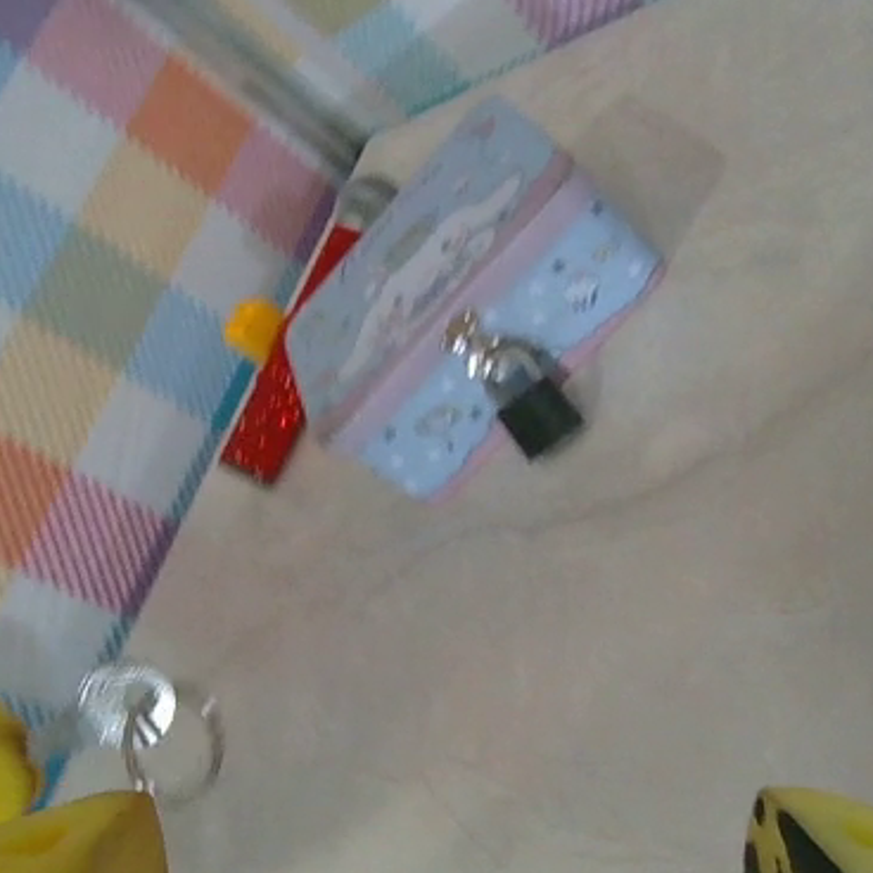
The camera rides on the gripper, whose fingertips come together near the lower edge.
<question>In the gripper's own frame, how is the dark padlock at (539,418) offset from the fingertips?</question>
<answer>Right 0.043 m, then down 0.085 m, then forward 0.323 m</answer>
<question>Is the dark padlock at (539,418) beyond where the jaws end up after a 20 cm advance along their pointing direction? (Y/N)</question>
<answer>Y</answer>
